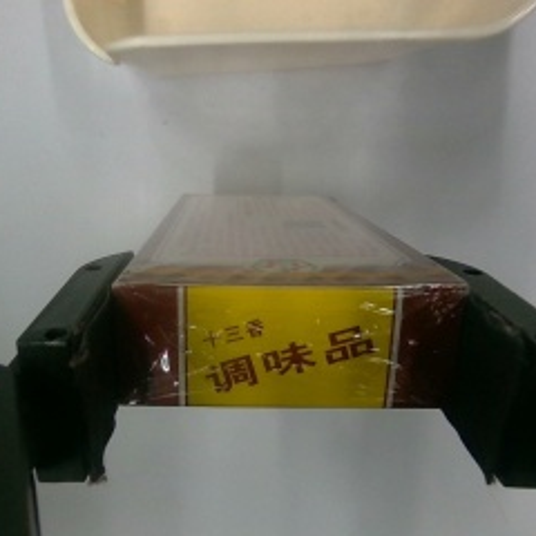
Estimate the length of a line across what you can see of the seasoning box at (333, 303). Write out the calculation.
True span ≈ 5.7 cm
Edges: (114, 299), (460, 306)
Span in the image = √((460 - 114)² + (306 - 299)²) = 346 px
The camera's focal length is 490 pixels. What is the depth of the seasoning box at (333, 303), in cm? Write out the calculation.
Depth = focal length × true span / span in the image = 490 × 5.7 / 346 = 8.1 cm
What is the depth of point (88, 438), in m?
0.072
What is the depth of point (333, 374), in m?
0.082
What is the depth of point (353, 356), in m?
0.081
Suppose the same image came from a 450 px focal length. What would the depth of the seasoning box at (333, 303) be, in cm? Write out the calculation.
Depth = focal length × true span / span in the image = 450 × 5.7 / 346 = 7.4 cm
